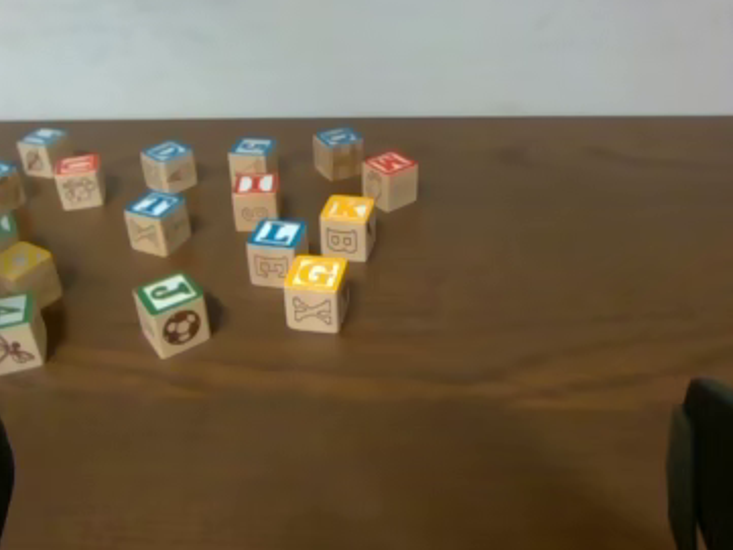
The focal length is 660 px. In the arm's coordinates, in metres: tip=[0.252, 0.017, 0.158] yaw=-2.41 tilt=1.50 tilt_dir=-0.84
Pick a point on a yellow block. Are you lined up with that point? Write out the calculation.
Yellow block: at (317, 275)
Spot straight below the gripper: below the picture
Error right in the picture ≈ -0.012 m
Error up in the picture ≈ 0.231 m
Picture right, in the arm's axes = (cos(yaw), sin(yaw)) = (cos(-2.41), sin(-2.41)) = (-0.744, -0.668)
Picture up, in the arm's axes = (-sin(yaw), cos(yaw)) = (0.668, -0.744)
Move = error right * picture right + error up * picture up = -0.012 * (-0.744, -0.668) + 0.231 * (0.668, -0.744) = (0.163, -0.164) m
Target = tip + move = (0.252, 0.017) + (0.163, -0.164) = (0.415, -0.147) m
Length of the move = sqrt(0.163^2 + (-0.164)^2) = 0.231 m
Lined up (within 0.02 m)? 0.231 >= 0.02, so no
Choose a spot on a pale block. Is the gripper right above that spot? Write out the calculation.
Pale block: at (167, 299)
Spot straight below the gripper: below the picture
Error right in the picture ≈ -0.090 m
Error up in the picture ≈ 0.214 m
Picture right, in the arm's axes = (cos(yaw), sin(yaw)) = (cos(-2.41), sin(-2.41)) = (-0.744, -0.668)
Picture up, in the arm's axes = (-sin(yaw), cos(yaw)) = (0.668, -0.744)
Move = error right * picture right + error up * picture up = -0.090 * (-0.744, -0.668) + 0.214 * (0.668, -0.744) = (0.210, -0.099) m
Target = tip + move = (0.252, 0.017) + (0.210, -0.099) = (0.462, -0.082) m
Length of the move = sqrt(0.210^2 + (-0.099)^2) = 0.232 m
Lined up (within 0.02 m)? 0.232 >= 0.02, so no
